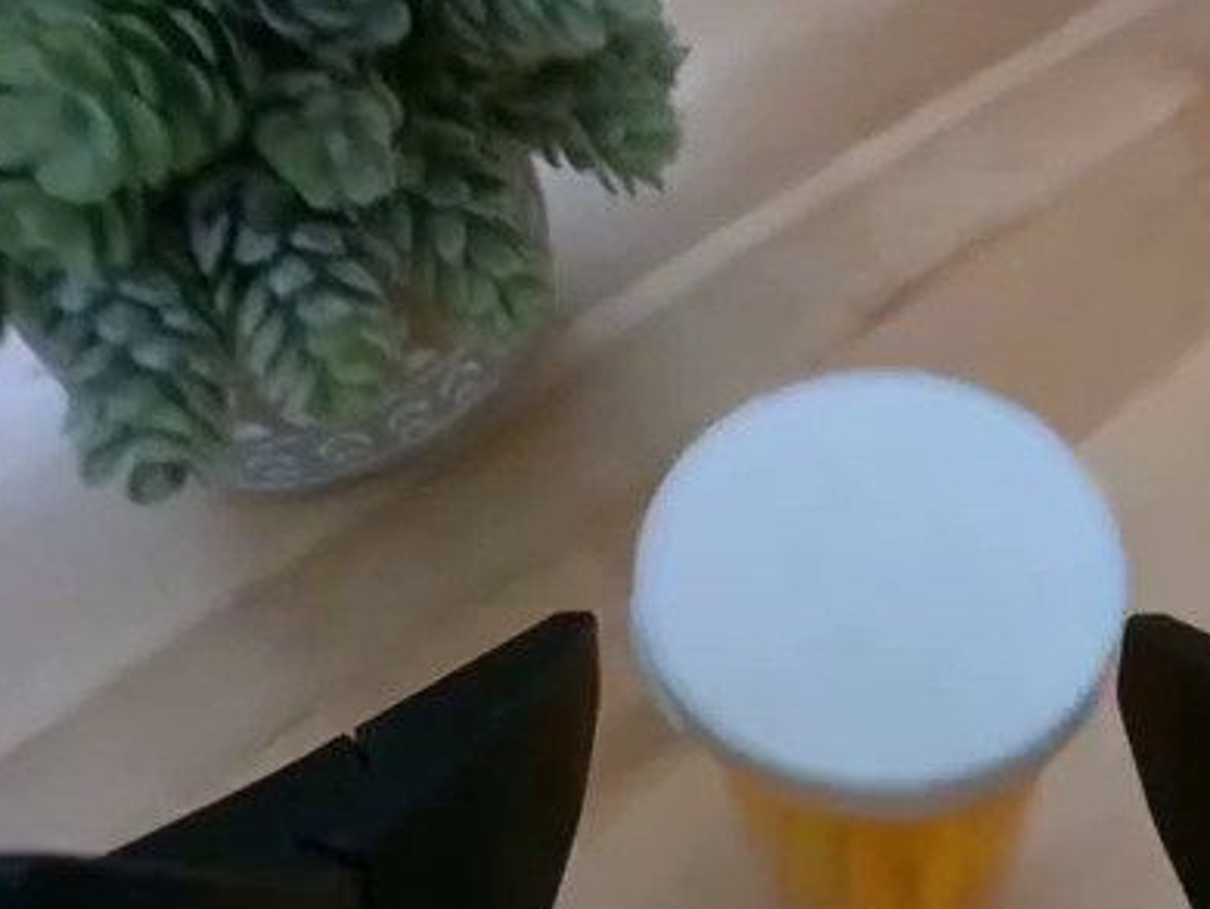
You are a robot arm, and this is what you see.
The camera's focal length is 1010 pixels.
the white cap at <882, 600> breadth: 0.04 m.
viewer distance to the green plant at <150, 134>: 0.10 m.
